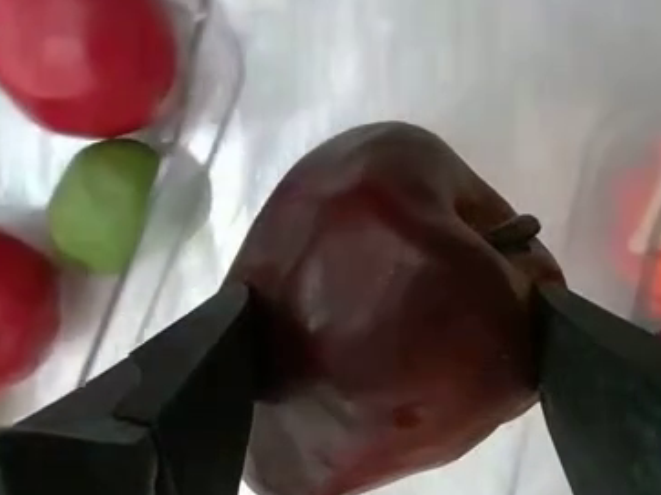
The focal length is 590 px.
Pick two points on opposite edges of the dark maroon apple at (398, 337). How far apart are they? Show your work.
True size ≈ 6.2 cm
Edges: (381, 122), (410, 474)
Size in the image = √((410 − 381)² + (474 − 122)²) = 353 px
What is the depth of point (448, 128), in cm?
25.8
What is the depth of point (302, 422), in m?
0.10
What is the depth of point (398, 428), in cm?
9.2
